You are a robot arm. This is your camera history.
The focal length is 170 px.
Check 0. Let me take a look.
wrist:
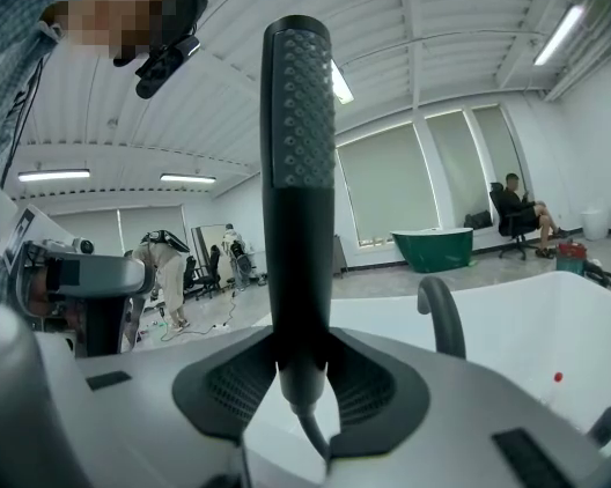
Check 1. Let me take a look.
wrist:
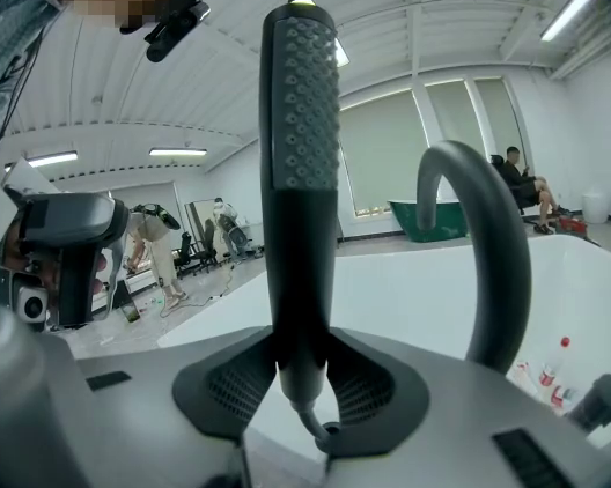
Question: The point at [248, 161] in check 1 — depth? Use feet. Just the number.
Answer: 13.7

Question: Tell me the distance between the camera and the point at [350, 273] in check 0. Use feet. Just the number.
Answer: 11.5

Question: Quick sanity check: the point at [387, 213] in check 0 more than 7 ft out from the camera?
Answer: Yes

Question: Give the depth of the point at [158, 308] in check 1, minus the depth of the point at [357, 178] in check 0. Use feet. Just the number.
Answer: -4.4

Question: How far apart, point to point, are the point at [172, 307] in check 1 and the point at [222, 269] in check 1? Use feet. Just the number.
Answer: 5.1

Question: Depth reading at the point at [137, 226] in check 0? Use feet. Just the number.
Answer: 11.3

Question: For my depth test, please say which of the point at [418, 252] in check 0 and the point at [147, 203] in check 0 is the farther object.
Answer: point at [147, 203] in check 0

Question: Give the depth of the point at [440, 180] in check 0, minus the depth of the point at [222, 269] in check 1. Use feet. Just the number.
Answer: -3.1

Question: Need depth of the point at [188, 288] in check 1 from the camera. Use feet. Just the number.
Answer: 9.4

